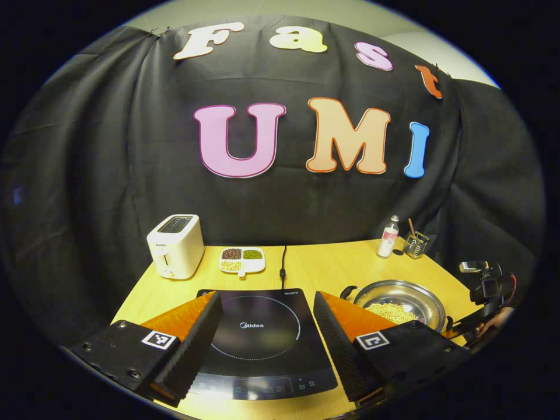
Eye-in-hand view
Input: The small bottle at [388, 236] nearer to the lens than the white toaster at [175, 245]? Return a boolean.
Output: False
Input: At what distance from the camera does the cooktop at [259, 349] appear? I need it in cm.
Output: About 24.0 centimeters.
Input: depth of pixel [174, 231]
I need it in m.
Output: About 0.478 meters.
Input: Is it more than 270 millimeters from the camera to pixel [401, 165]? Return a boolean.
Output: True
